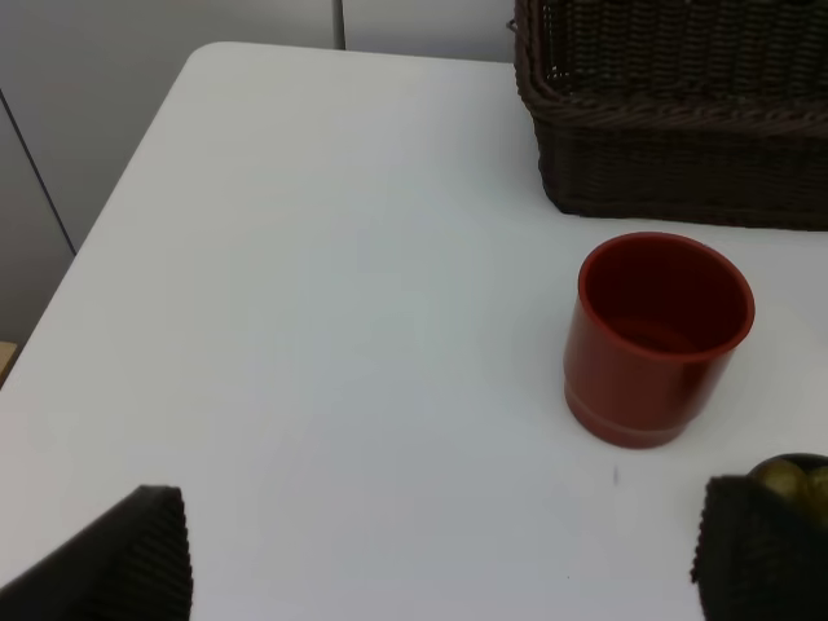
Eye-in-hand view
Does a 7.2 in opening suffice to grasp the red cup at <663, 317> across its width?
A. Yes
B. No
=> A
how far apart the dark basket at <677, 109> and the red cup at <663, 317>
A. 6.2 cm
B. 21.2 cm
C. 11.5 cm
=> C
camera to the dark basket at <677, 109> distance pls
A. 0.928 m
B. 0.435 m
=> B
